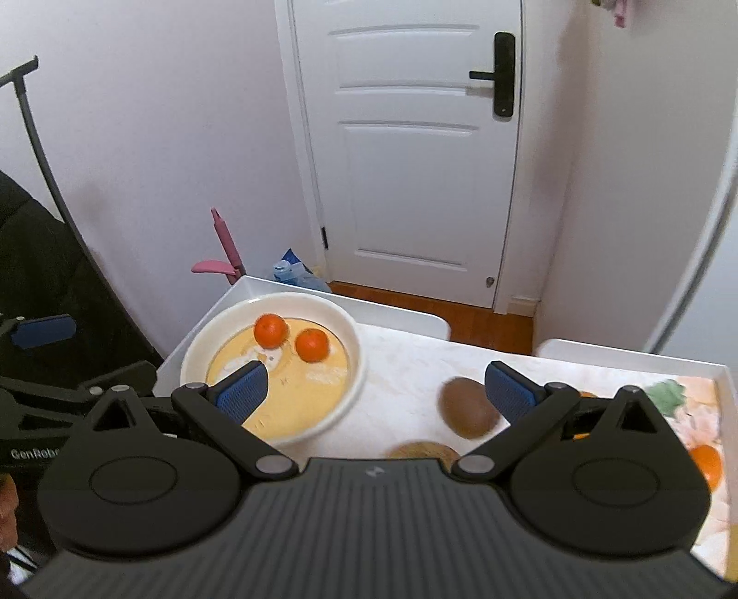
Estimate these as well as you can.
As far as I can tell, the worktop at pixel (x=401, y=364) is 36.3 centimetres from the camera.
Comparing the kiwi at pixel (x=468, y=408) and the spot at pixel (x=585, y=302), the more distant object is the spot at pixel (x=585, y=302).
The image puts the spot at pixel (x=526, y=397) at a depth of 9.6 centimetres.
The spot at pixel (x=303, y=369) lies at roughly 35.9 centimetres from the camera.
